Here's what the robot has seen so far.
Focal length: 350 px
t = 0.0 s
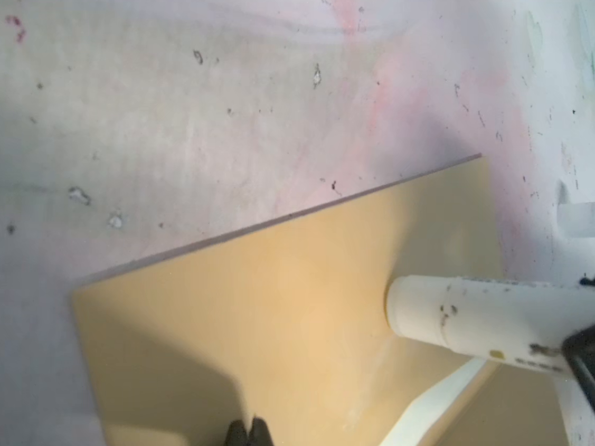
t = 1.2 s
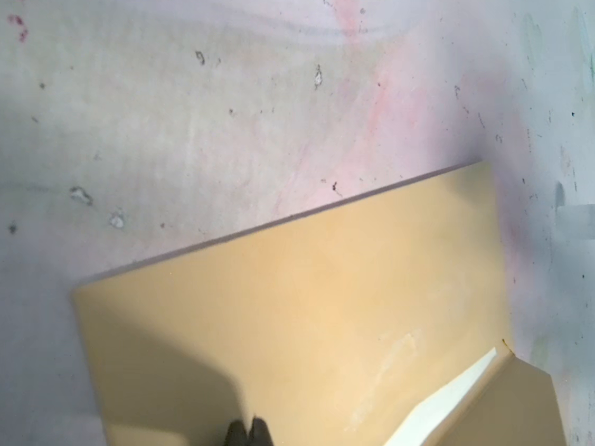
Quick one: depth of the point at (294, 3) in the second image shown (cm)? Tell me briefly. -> 12.3 cm or so.
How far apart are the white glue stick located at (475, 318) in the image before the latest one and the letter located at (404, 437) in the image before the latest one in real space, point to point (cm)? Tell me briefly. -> 6.1 cm
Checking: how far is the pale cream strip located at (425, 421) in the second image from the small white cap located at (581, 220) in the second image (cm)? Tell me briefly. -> They're about 23.7 cm apart.
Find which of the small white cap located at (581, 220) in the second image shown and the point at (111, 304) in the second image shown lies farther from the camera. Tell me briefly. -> The small white cap located at (581, 220) in the second image shown is deeper.
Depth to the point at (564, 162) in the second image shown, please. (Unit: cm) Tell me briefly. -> Depth: 34.4 cm.
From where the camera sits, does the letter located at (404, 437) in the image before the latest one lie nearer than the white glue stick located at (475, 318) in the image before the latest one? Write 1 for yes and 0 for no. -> 0
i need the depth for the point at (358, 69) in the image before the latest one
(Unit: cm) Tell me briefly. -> The depth is 14.6 cm.
